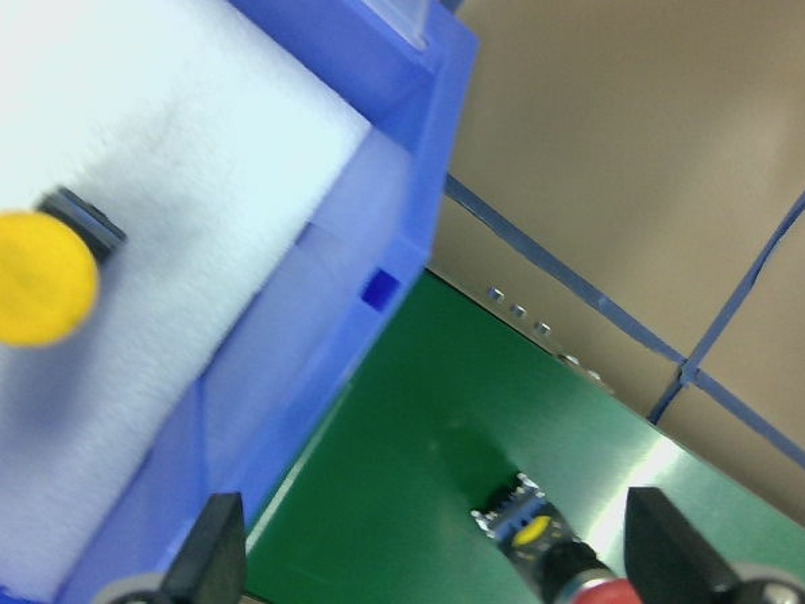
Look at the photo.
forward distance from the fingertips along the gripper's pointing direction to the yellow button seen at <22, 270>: 19 mm.
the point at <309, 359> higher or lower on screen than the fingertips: Higher.
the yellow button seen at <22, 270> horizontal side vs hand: Left.
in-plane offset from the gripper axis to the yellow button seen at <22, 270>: Left 112 mm, up 59 mm.
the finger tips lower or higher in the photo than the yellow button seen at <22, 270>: Lower.
